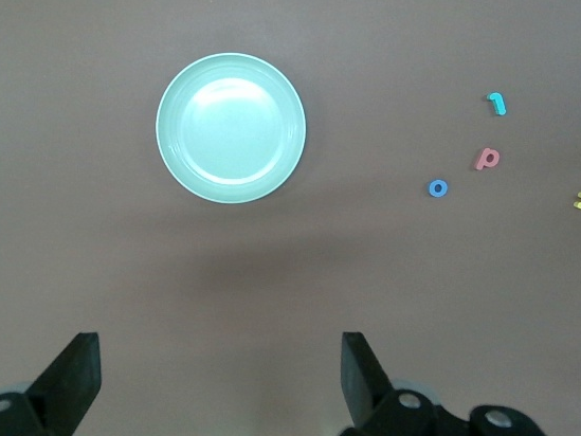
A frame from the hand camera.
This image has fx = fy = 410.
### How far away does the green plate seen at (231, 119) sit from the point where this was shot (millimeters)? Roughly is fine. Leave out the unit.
557

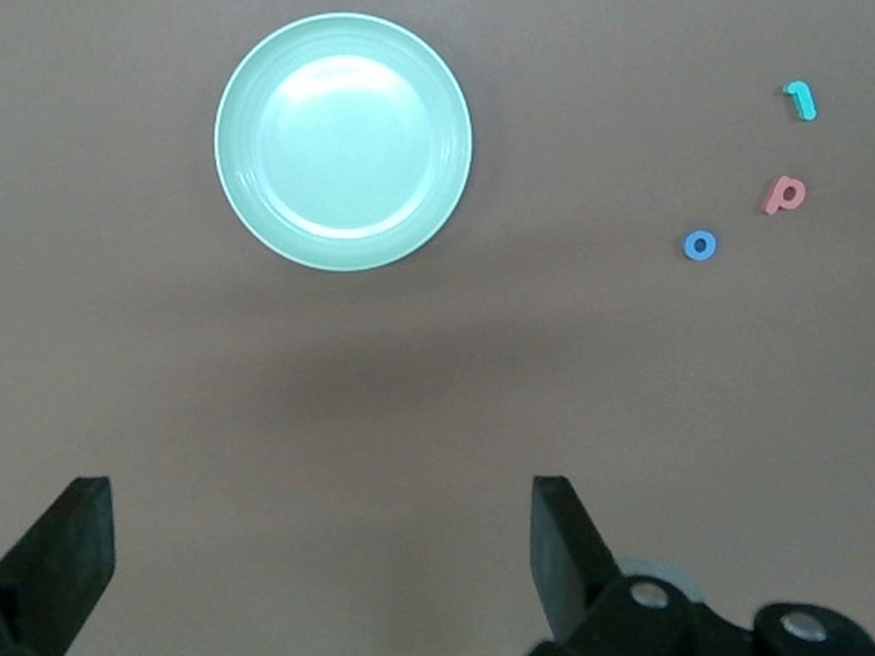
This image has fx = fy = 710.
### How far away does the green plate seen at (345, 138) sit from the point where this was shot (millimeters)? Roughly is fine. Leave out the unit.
563

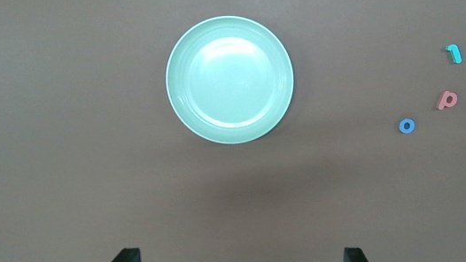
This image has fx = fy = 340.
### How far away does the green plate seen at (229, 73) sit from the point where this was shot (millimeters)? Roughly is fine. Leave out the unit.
547

